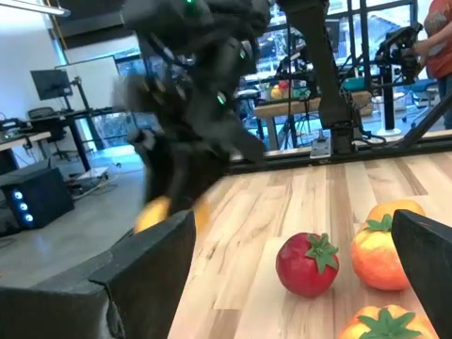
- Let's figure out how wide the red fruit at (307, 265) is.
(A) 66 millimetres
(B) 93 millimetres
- (A) 66 millimetres
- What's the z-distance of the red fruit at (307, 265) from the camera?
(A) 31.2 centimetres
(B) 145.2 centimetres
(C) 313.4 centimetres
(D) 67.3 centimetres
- (A) 31.2 centimetres
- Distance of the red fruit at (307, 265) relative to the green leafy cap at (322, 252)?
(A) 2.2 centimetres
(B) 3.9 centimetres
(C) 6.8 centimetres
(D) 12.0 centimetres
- (A) 2.2 centimetres
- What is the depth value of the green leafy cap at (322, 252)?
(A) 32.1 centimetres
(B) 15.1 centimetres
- (A) 32.1 centimetres
